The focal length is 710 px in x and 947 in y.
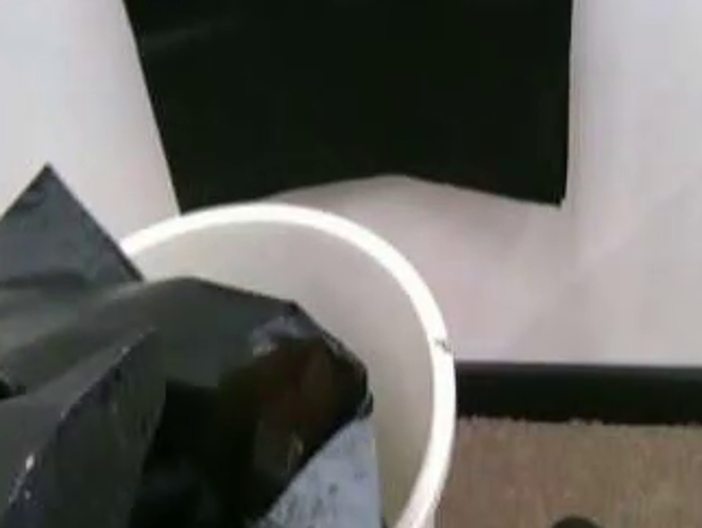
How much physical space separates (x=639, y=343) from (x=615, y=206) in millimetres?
113

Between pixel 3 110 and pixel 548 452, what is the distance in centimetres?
52.5

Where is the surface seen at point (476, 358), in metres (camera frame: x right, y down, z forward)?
(0.116, 0.066, 0.651)

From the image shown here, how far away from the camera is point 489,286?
611 mm

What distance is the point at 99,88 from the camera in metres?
0.590

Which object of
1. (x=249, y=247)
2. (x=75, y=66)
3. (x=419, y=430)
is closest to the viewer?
(x=419, y=430)

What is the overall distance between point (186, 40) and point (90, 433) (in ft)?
1.455

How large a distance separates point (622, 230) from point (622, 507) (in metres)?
0.182

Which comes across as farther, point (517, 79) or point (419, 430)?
point (517, 79)

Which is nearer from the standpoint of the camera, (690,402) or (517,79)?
(517,79)

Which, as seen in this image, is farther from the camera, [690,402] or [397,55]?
[690,402]

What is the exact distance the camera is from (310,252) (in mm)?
446

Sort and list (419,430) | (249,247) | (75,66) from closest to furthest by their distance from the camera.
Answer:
1. (419,430)
2. (249,247)
3. (75,66)

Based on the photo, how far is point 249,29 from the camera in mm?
504

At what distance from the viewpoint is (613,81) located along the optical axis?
0.508 m

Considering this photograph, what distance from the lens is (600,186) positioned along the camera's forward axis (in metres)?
0.548

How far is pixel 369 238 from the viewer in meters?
0.419

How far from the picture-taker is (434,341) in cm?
35.6

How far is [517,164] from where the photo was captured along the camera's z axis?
505 mm

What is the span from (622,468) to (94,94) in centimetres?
51.2

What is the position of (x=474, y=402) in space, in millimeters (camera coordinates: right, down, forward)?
(118, 99, 670)

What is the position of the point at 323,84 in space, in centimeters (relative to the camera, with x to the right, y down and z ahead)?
(-1.9, -9.5, 51.6)

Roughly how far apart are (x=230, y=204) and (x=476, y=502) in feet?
0.949
